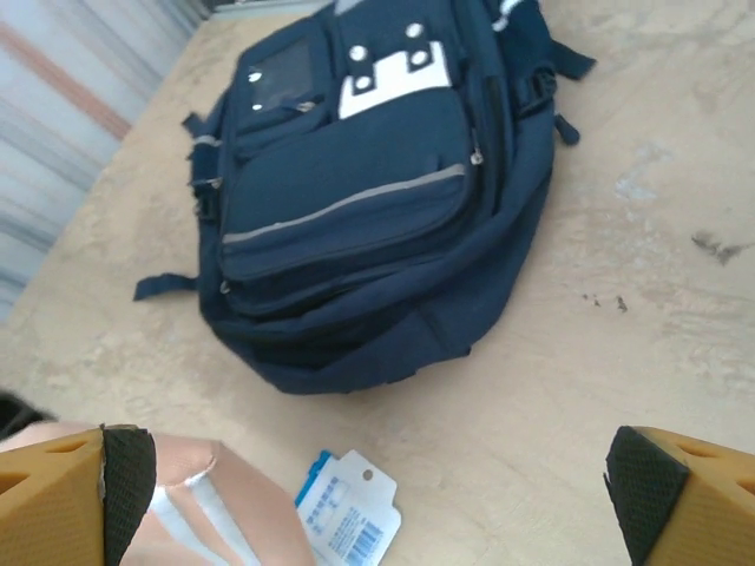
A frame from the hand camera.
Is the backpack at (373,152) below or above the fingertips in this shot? above
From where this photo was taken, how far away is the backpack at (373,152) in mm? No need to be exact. 403 mm
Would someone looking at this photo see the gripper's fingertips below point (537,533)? no
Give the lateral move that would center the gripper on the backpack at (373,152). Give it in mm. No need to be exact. left by 6 mm
